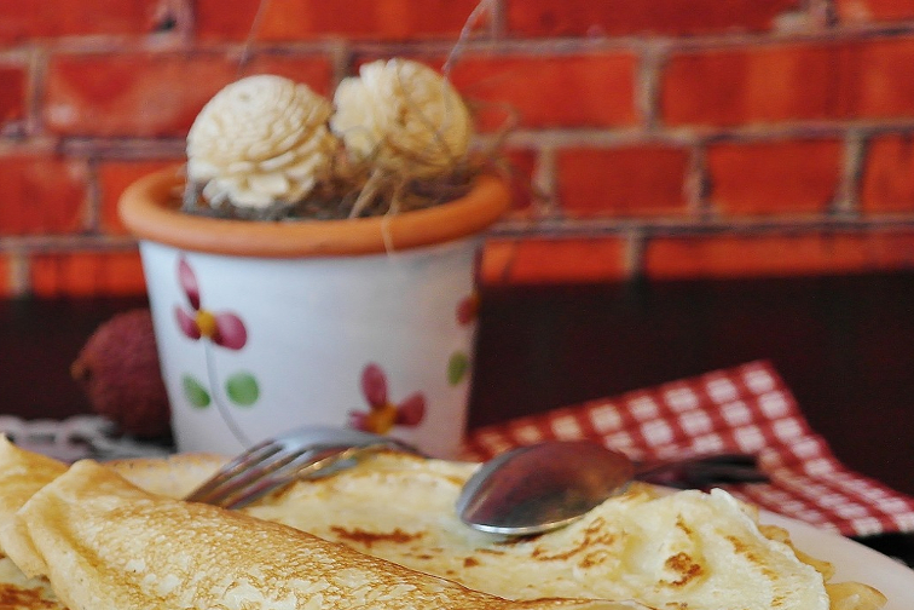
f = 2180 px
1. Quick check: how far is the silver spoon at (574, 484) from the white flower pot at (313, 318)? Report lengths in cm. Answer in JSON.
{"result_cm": 9.2}
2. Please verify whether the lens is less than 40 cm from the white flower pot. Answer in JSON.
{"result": false}
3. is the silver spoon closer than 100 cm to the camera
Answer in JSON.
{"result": true}
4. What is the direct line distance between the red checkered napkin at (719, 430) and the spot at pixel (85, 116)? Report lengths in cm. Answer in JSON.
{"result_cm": 33.0}
